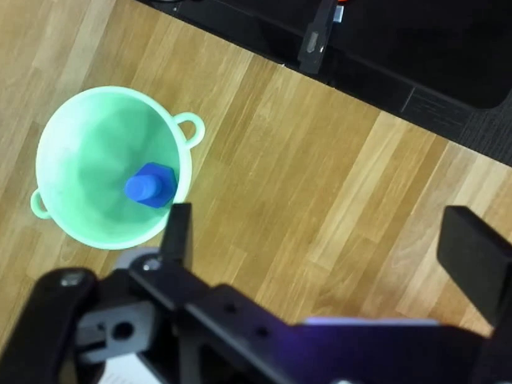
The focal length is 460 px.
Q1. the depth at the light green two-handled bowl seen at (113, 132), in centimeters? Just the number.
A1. 49

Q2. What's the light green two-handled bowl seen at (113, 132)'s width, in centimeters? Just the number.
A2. 16

